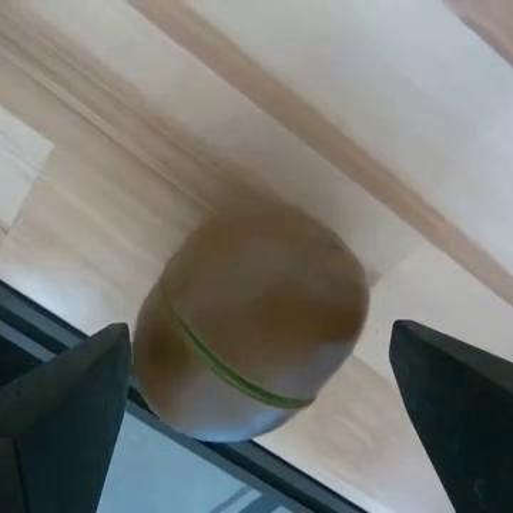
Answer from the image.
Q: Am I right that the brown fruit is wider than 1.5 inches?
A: Yes.
